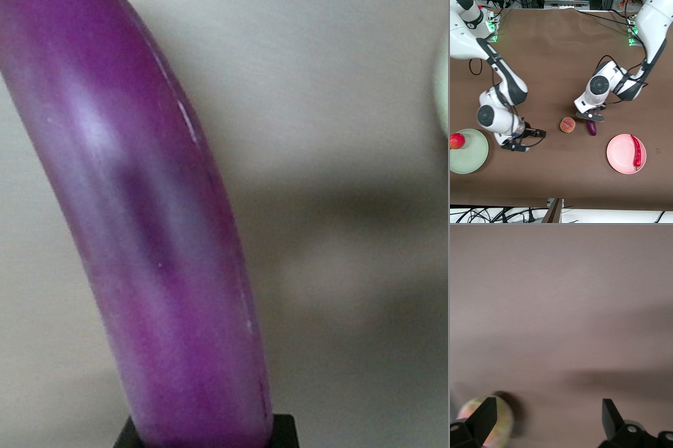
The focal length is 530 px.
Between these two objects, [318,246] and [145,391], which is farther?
[318,246]

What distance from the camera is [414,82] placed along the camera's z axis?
0.586 feet

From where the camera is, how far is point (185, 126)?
115mm

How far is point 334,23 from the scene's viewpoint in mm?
178

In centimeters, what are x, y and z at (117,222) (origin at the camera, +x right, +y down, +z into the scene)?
(-2.2, 0.0, 11.0)

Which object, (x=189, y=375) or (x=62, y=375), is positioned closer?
(x=189, y=375)

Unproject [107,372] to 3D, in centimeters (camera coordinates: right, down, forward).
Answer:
(-4.7, 6.0, 21.0)

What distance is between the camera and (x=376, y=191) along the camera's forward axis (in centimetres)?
18.7

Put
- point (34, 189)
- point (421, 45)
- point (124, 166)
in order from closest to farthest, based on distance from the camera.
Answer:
1. point (124, 166)
2. point (421, 45)
3. point (34, 189)

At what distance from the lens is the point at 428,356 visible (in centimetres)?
19.7

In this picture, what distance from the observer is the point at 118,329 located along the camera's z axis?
11.8 centimetres

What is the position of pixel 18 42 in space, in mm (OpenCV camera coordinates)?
(-42, -37, 110)

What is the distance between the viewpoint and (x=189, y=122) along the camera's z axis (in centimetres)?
11.6

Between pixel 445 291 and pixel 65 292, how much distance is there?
0.14m

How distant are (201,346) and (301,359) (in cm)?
9.9

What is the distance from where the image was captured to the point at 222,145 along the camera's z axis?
0.19 m

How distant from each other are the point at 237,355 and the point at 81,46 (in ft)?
0.24

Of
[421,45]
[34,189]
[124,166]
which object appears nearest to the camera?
[124,166]

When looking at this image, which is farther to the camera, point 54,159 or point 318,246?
point 318,246

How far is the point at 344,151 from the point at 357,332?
0.07 meters

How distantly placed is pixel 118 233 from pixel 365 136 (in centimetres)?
10.8

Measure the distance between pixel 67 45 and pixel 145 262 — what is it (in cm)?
4.6

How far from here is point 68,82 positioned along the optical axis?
0.349ft
